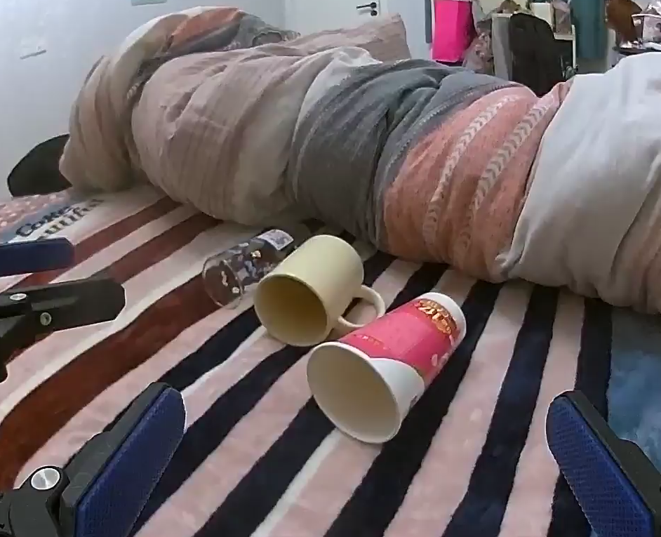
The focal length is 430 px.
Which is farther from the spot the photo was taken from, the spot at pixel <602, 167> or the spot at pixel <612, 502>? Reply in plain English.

It would be the spot at pixel <602, 167>.

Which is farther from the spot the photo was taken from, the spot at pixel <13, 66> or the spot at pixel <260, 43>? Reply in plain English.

It would be the spot at pixel <13, 66>.

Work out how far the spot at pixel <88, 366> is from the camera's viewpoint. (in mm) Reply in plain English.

The depth is 382 millimeters.

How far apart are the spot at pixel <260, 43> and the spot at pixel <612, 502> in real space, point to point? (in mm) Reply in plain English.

About 853 millimeters.

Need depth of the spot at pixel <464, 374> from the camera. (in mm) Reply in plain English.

It's roughly 345 millimeters from the lens.

